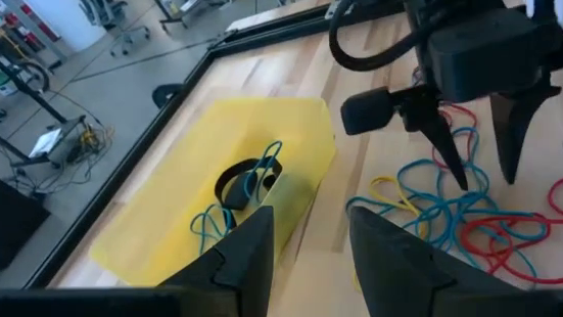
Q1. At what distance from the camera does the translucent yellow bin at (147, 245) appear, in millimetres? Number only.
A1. 406

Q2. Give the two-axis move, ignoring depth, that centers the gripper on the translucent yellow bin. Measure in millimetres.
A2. left by 178 and down by 180

